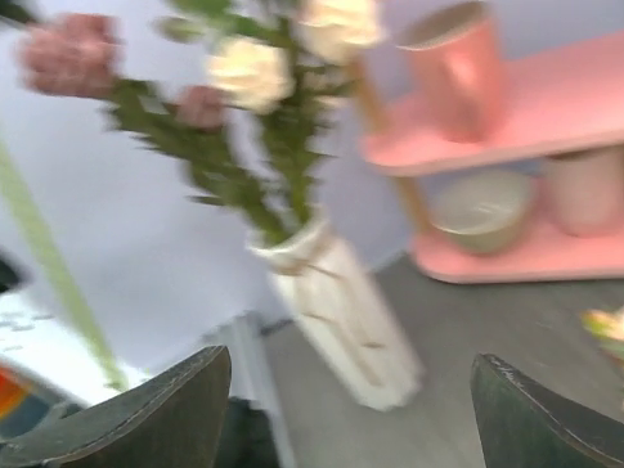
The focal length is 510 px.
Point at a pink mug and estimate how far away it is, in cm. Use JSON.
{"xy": [450, 48], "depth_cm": 40.9}
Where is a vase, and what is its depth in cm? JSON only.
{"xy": [339, 309], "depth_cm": 45.0}
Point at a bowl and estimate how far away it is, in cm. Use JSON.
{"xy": [481, 210], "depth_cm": 61.9}
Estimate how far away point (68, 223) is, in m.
0.652
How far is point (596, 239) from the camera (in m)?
0.553
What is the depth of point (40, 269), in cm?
67.5
